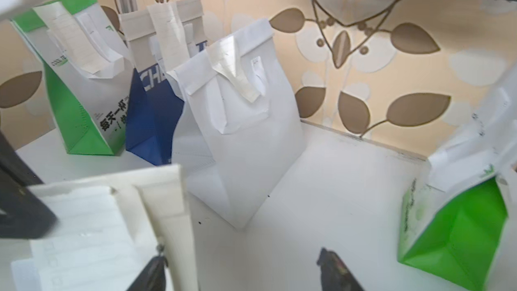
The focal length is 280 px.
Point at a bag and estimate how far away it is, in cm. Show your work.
Position in the image: (239, 135)
Endpoints: (207, 46), (259, 206)
Size in pixels = √((259 - 207)² + (206 - 46)²) = 168 px
Physical size ≈ 26.2 cm
Depth = focal length · physical size / size in pixels = 280 · 26.2 / 168 = 43.7 cm
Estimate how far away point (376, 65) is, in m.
0.558
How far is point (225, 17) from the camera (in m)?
0.678
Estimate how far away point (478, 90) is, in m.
0.495
